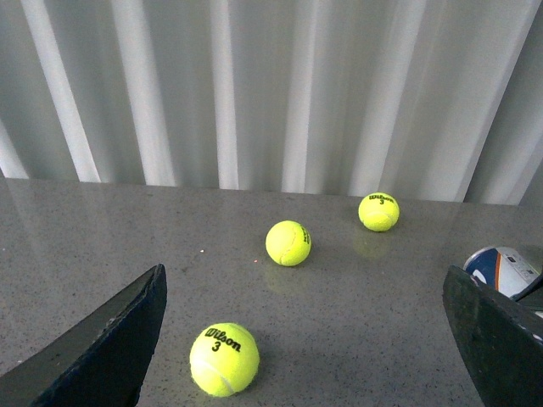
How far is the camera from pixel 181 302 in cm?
43.5

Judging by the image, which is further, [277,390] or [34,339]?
[34,339]

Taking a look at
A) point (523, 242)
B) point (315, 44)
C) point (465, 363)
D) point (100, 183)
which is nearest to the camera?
point (465, 363)

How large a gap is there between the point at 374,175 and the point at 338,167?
7.3 centimetres

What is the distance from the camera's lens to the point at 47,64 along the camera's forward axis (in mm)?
563

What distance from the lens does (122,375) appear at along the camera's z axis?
7.6 centimetres

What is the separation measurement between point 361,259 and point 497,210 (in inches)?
14.73

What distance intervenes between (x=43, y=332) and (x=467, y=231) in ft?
2.231

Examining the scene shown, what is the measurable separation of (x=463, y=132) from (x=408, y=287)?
0.333m

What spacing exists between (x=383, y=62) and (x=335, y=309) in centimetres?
41.8

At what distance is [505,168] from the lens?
2.194 ft

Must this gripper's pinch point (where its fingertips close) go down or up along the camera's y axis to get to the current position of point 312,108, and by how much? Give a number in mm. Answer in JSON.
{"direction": "up", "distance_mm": 198}

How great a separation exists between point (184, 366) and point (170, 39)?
1.647 feet

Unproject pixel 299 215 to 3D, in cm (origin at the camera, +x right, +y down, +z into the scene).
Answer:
(5.2, 1.4, 63.5)

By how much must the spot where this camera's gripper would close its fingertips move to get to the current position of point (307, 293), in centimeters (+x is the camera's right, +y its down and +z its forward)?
(4.1, 9.5, 36.1)

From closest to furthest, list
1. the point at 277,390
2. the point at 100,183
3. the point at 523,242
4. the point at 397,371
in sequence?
the point at 277,390, the point at 397,371, the point at 523,242, the point at 100,183

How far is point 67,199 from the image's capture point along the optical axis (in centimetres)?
63.3

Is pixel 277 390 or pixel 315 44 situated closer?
pixel 277 390

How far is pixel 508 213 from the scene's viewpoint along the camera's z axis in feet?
2.278

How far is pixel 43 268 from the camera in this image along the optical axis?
0.475 meters

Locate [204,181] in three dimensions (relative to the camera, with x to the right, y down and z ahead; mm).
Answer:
(-145, -57, 731)

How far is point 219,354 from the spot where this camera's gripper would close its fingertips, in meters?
0.242

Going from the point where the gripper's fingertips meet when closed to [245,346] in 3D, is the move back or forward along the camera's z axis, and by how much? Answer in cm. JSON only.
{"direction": "forward", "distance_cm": 22.3}

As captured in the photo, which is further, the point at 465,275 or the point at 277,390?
the point at 277,390

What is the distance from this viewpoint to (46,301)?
0.423 meters

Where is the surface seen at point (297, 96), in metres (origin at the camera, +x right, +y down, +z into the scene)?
(0.046, -0.199, 0.600)

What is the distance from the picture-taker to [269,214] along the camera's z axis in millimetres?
631
